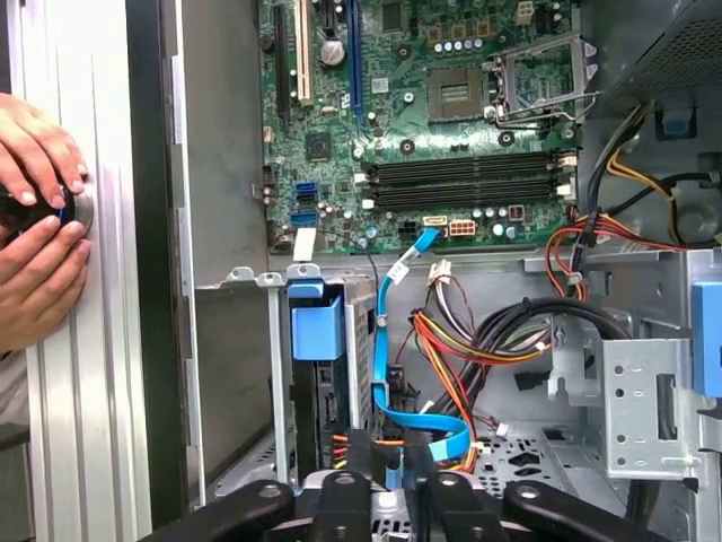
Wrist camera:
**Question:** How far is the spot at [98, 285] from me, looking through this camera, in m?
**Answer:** 0.425 m or so.

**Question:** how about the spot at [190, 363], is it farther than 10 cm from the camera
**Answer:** Yep

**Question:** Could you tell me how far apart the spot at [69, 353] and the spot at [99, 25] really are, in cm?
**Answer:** Approximately 31.6 cm.

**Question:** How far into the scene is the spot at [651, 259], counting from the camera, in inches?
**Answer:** That's 8.1 in.

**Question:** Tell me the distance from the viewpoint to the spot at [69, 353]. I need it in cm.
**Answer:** Looks like 43.3 cm.

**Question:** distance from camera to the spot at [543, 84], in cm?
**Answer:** It's about 32.9 cm away.

